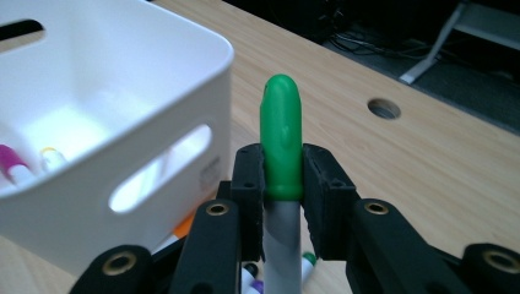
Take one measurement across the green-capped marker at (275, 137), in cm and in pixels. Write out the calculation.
Actual span: about 1.6 cm
Edges: (260, 137), (301, 137)
Span in the image = 301 - 260 = 41 px
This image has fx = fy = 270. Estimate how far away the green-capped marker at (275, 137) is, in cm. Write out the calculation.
Depth = focal length * actual span / span in the image = 270 * 1.6 / 41 = 10.5 cm
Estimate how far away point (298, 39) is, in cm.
52.0
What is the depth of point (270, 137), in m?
0.10
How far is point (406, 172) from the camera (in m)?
0.32
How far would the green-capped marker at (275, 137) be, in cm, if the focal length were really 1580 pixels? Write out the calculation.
Depth = focal length * actual span / span in the image = 1580 * 1.6 / 41 = 61.7 cm
